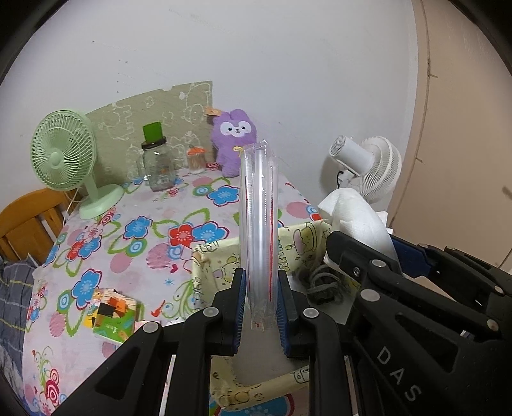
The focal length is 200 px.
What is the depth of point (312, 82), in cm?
56.0
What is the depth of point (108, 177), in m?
0.526
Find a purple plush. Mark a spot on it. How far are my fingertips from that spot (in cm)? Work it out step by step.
Where the fingertips would meet: pixel (257, 274), depth ≈ 13.1 cm
Purple plush: pixel (233, 130), depth ≈ 51.1 cm
Ahead = object depth - fingertip depth = 51.1 - 13.1 = 38.0 cm
Right of the fingertips ≈ -6.9 cm
Down from the fingertips ≈ -29.7 cm
Straight-line distance = sqrt(ahead^2 + right^2 + down^2) = sqrt(38.0^2 + (-6.9)^2 + (-29.7)^2) = 48.7 cm
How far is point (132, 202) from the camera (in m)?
0.461
